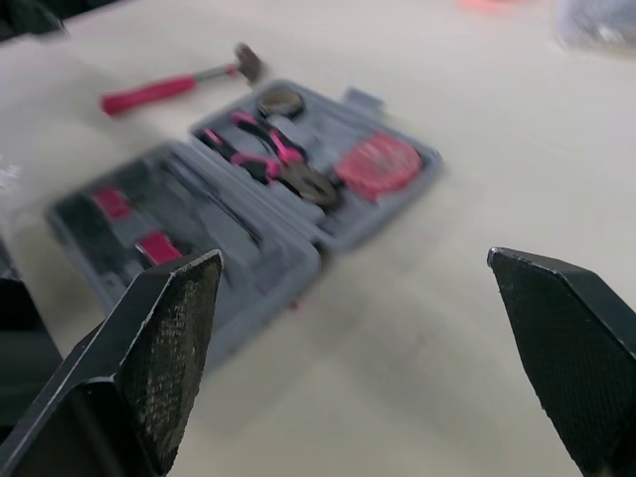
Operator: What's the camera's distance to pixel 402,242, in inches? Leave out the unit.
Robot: 10.1
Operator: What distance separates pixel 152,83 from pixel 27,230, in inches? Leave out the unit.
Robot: 8.7
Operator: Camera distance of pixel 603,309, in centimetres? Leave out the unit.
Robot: 6.4
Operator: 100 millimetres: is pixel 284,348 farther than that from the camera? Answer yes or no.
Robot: Yes.
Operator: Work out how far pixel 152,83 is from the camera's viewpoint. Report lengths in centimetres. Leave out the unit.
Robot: 44.5
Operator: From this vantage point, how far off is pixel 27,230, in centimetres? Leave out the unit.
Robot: 31.5
